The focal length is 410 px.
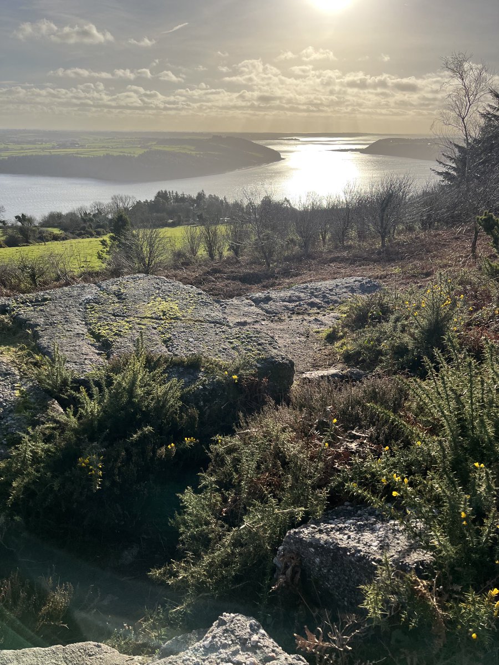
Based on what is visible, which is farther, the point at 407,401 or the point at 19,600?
the point at 407,401

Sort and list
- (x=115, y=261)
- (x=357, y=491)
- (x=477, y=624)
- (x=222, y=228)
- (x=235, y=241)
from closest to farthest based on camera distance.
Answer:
(x=477, y=624)
(x=357, y=491)
(x=115, y=261)
(x=235, y=241)
(x=222, y=228)

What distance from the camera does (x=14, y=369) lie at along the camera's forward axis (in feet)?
16.9

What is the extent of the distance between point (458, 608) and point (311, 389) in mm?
3068

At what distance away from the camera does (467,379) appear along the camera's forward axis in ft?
12.3

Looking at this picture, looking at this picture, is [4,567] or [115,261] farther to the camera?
[115,261]

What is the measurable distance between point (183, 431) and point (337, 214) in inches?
1225

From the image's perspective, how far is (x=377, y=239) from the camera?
85.8 feet

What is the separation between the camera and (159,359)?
5.63 m

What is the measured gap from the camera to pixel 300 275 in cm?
1636

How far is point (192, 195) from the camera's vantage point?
2790 inches

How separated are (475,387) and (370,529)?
151 cm

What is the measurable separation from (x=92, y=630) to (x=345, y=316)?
7.43 meters

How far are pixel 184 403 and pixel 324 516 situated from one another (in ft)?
7.72

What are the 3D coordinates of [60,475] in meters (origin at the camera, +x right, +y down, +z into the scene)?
(-1.82, 1.38, 3.97)

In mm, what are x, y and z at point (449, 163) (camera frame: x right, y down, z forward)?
(17291, -14565, 35562)

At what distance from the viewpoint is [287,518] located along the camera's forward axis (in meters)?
3.33

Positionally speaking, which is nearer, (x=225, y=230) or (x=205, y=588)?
(x=205, y=588)

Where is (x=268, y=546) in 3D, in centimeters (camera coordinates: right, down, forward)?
(15, 169, 325)

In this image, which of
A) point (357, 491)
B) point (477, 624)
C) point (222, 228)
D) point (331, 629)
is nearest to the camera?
point (477, 624)

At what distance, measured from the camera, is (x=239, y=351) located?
607cm

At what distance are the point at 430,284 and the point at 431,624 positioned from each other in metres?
7.97

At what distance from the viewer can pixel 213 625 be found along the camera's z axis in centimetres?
259
